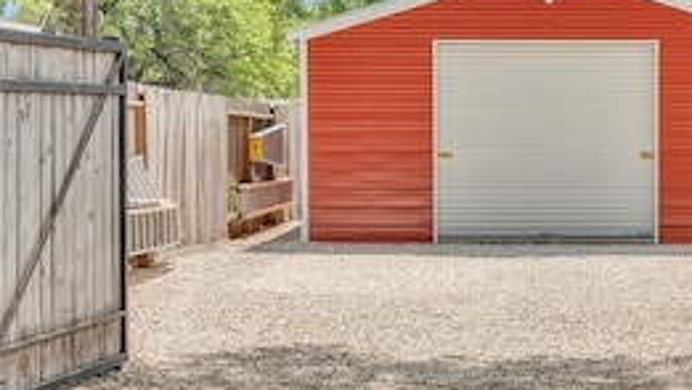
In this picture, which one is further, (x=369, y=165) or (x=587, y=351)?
(x=369, y=165)

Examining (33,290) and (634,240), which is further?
(634,240)

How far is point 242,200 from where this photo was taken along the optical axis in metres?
16.7

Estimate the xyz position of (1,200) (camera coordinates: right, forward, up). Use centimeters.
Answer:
(-158, 630, -1)

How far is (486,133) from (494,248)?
1.42 m

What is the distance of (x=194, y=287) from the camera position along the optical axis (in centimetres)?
1143

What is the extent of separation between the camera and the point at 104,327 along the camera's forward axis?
24.0ft

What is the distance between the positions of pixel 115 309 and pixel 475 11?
876 cm

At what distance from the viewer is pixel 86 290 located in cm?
707

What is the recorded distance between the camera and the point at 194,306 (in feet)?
33.5

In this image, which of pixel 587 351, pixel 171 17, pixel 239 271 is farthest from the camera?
pixel 171 17

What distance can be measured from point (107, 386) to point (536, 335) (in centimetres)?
291

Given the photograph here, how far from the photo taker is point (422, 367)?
746cm

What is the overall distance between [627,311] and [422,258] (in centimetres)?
448

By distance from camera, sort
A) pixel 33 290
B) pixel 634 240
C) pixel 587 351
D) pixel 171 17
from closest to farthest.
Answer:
pixel 33 290, pixel 587 351, pixel 634 240, pixel 171 17

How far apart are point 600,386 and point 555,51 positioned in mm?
8963

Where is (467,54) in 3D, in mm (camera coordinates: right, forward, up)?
(1454, 15316, 1683)

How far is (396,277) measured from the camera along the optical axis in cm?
1216

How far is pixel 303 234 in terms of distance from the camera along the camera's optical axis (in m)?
15.8

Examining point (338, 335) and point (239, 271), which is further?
point (239, 271)

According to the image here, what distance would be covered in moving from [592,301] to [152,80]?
70.9ft

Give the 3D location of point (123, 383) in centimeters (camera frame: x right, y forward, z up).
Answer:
(-115, 709, -98)

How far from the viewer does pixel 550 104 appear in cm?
1514
